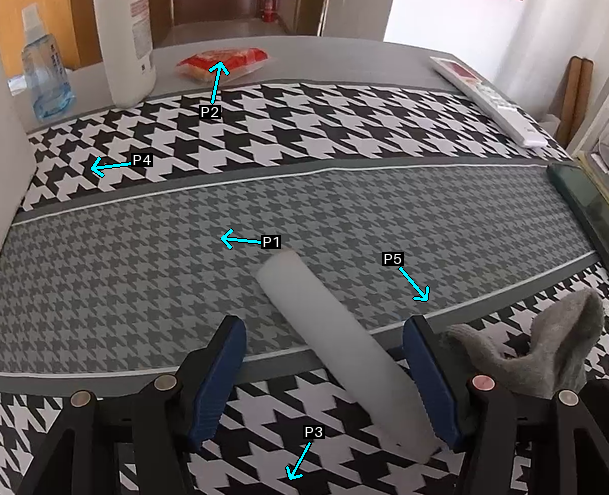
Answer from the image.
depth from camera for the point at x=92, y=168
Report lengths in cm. 18.1
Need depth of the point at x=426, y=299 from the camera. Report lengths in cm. 14.6
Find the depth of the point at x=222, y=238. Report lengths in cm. 15.7
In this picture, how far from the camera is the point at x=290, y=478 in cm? 9.5
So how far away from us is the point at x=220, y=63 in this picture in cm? 23.8
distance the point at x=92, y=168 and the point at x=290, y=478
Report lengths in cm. 22.2
